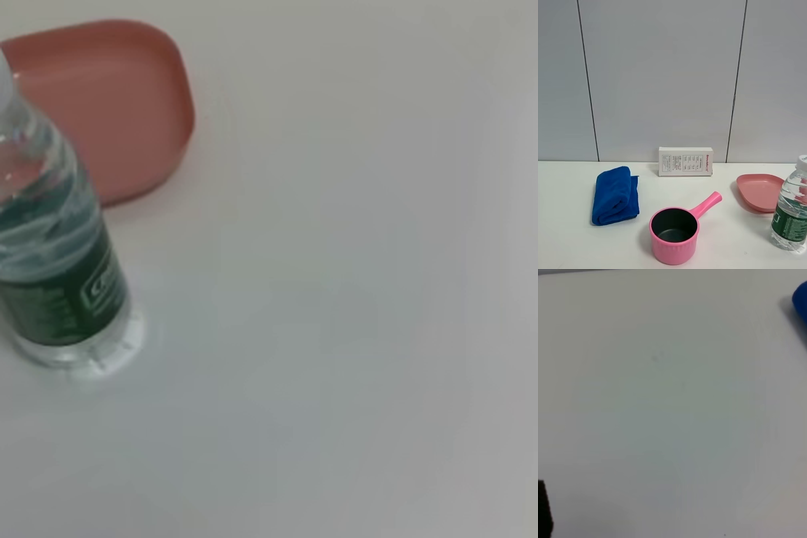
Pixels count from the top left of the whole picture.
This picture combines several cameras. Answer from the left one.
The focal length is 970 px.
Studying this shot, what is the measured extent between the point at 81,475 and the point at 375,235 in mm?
174

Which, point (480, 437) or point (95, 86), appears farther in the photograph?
point (95, 86)

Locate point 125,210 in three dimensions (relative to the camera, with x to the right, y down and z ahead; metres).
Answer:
(-0.071, -0.029, 0.478)

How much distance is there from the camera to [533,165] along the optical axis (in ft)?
1.575

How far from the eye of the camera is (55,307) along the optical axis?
0.380 metres

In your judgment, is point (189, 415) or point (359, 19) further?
point (359, 19)

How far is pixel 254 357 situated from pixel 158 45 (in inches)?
8.13

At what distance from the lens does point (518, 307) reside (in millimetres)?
427

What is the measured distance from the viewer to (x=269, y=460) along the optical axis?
387mm

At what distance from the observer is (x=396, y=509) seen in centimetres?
37.1

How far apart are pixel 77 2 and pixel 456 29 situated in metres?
0.223

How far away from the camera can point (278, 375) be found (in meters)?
0.412

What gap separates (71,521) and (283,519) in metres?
0.083

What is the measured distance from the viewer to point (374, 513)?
0.371m

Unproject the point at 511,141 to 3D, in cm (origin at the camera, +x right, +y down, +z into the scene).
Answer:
(11.9, -6.2, 49.1)

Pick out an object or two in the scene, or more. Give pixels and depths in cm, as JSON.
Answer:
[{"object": "bottle", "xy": [34, 234], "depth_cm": 34.8}]

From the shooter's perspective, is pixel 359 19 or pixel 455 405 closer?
pixel 455 405

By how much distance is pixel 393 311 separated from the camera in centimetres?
43.0
